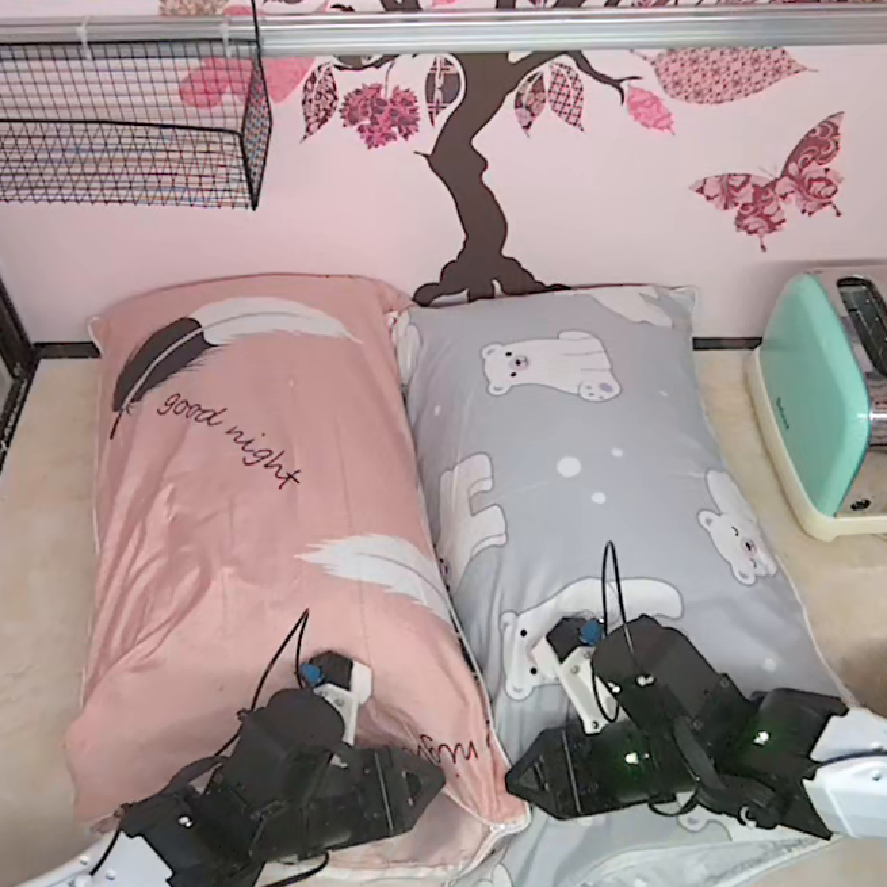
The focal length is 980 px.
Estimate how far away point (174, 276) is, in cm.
120.1
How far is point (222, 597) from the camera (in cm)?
84.4
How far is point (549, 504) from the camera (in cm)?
89.8
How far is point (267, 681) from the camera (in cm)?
65.1
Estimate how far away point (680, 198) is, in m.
1.145
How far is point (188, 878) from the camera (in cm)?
59.7
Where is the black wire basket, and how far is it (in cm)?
(123, 106), 98.0 cm
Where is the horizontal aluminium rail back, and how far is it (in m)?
(88, 29), 0.927 m
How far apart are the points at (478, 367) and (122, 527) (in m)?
0.384
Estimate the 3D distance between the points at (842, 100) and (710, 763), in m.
0.753
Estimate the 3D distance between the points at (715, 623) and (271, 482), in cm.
41.7
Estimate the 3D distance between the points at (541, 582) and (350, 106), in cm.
54.5
